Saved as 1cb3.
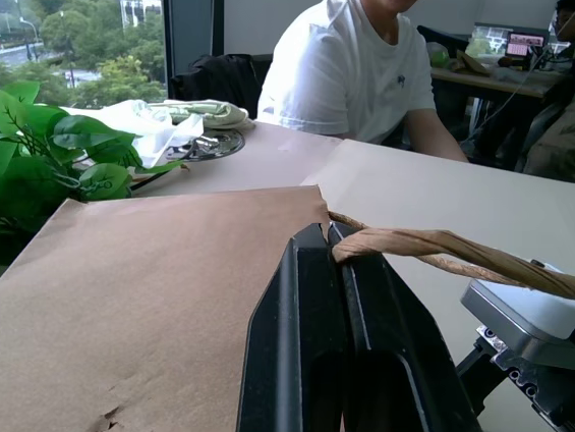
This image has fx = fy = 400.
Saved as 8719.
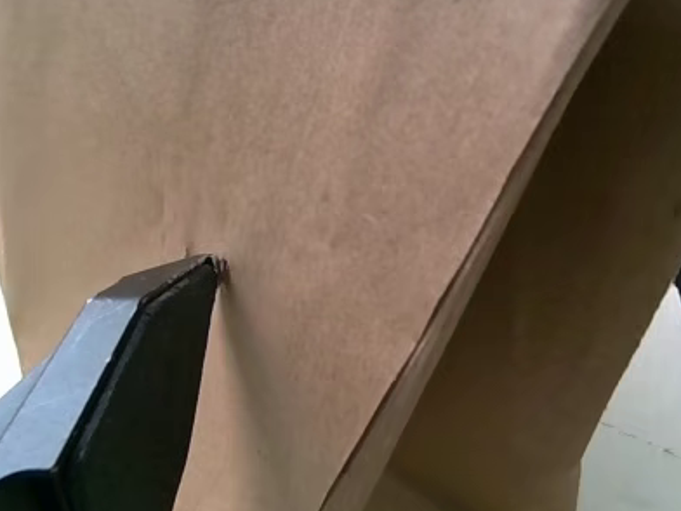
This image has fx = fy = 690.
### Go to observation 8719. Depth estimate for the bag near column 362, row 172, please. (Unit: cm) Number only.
8.1

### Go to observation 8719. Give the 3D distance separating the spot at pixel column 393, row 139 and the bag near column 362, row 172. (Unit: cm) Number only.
0.6

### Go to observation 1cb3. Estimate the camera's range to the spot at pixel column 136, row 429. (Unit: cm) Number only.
10.9

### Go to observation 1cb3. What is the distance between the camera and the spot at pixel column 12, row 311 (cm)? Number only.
15.4

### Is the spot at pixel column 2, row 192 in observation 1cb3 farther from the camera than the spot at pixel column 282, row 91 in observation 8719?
yep

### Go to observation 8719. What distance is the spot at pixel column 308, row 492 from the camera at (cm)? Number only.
8.9

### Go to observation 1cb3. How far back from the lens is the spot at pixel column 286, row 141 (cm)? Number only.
69.9

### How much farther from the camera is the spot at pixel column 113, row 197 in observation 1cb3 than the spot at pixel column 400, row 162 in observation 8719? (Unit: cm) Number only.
34.2

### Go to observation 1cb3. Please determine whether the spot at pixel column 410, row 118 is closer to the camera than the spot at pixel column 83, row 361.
nope

